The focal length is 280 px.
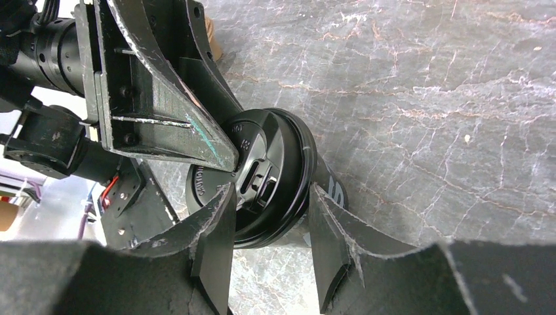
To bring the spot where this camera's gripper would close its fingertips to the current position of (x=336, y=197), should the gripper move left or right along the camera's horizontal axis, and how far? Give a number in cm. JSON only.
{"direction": "right", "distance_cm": 4.1}

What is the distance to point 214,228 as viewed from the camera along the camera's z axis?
9.0 cm

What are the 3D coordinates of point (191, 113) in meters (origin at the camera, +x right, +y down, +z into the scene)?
(-0.050, -0.027, 0.166)

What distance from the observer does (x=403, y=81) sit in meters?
0.238

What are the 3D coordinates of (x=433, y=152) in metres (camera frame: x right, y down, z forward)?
(0.113, -0.004, 0.203)

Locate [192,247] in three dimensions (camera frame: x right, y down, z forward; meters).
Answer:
(-0.021, 0.022, 0.071)

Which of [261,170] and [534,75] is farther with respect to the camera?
[534,75]

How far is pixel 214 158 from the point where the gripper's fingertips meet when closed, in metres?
0.045

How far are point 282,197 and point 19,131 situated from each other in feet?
1.276

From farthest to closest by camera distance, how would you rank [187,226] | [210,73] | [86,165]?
[86,165] > [210,73] > [187,226]

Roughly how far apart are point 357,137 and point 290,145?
0.376 ft

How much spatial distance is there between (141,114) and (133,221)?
26.6 cm

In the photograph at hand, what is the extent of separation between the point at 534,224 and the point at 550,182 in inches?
1.02

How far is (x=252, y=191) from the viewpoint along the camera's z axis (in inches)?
5.89

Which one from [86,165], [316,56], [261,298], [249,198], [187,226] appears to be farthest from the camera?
[86,165]

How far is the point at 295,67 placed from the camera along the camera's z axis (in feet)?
1.061

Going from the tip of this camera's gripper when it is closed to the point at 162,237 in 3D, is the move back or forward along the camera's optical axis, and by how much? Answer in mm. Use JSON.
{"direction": "back", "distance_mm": 69}

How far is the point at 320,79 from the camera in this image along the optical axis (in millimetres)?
294

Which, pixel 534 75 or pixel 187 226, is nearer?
pixel 187 226

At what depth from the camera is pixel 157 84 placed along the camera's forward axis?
170 millimetres

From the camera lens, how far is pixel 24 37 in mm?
199

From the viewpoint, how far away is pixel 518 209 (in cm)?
16.4

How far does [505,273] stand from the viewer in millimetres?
31

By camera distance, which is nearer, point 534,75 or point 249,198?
point 249,198

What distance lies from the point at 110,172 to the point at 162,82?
1.164 feet

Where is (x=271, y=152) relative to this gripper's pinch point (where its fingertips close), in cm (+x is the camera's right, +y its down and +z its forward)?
(-0.1, -2.0, 0.2)
